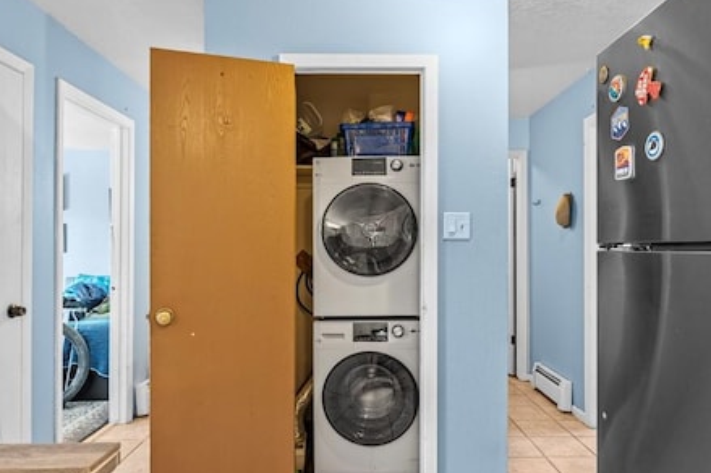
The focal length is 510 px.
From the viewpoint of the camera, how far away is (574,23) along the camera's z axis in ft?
9.41

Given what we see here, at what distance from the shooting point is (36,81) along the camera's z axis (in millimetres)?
2787

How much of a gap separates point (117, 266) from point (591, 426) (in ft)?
11.6

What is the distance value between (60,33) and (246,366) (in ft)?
7.43

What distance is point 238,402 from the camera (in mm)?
2246

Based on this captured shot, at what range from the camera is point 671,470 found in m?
0.85

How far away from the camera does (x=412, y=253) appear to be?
268 cm

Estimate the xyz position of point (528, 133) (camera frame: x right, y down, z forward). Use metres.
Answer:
(1.67, -0.98, 4.89)

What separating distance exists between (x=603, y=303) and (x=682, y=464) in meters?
0.36

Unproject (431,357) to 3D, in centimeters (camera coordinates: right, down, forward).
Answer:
(37, 59, 244)

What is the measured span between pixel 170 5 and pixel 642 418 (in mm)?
2806

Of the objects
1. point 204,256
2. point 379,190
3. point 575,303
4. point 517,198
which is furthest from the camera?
point 517,198

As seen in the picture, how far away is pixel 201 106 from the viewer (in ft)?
7.34

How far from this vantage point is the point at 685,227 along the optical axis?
83cm

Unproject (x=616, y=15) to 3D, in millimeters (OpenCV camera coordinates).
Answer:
(1403, -1183, 2749)

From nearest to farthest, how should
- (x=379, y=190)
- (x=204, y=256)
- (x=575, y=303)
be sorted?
(x=204, y=256) < (x=379, y=190) < (x=575, y=303)

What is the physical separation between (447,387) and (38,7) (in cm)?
293

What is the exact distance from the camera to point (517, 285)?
4.84 metres

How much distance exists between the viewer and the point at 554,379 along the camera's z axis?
407 centimetres

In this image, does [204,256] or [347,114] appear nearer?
[204,256]

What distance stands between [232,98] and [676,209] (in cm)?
187

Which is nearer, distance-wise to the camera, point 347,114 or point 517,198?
point 347,114

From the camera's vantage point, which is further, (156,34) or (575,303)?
(575,303)
